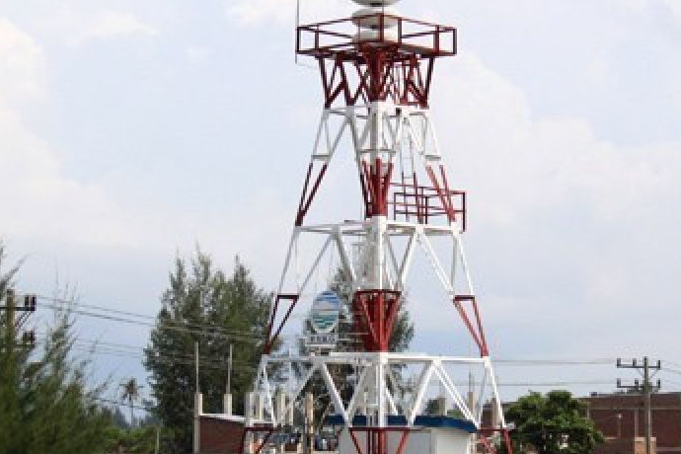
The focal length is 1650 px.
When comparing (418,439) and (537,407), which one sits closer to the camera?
(418,439)

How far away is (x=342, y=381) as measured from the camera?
6956 centimetres

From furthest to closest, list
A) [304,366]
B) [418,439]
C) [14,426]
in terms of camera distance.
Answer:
[304,366] > [418,439] > [14,426]

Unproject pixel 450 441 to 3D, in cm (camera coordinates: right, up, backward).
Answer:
(233, -453, -3485)

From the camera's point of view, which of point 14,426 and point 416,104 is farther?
point 416,104

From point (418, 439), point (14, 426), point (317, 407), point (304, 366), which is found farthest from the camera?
point (317, 407)

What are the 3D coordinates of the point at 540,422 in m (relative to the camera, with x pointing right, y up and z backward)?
(8.86, -8.68, -73.04)

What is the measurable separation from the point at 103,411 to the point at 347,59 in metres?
9.91

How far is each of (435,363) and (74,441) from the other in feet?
28.0

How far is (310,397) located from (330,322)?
129 inches

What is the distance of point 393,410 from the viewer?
3569cm

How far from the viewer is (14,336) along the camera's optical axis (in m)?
30.9

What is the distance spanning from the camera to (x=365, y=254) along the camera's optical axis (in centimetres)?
3578

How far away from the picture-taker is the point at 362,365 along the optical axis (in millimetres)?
35234

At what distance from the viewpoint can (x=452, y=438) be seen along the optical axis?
115ft

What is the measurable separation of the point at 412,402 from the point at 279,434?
48.0 feet

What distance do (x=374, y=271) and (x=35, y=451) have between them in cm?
951

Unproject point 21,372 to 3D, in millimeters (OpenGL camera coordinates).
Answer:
(-5895, -2689, -30673)

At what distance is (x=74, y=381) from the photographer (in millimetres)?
31434

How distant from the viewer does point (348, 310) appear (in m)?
35.7

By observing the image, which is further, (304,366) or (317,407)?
(317,407)

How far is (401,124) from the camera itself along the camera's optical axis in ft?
120

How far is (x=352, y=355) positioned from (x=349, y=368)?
34.9m
